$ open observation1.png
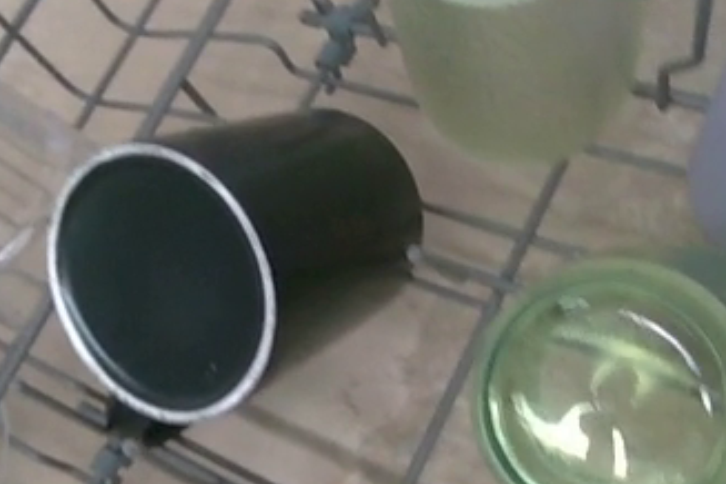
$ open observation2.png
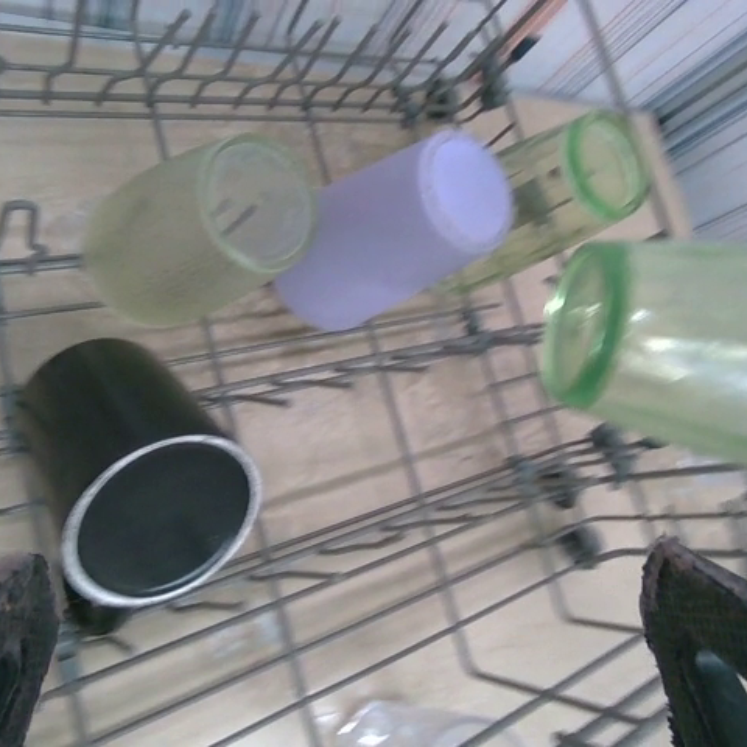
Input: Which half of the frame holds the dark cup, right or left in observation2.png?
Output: left
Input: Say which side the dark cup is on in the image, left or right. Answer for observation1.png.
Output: left
